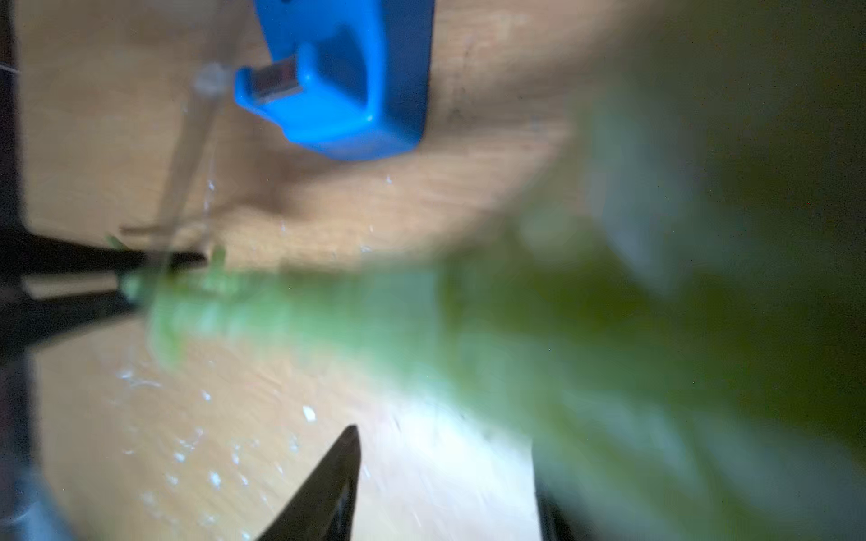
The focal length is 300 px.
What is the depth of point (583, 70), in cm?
8.8
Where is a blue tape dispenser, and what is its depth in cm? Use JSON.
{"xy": [341, 89], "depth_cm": 8.9}
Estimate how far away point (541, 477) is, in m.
0.086
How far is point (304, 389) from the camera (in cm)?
15.5
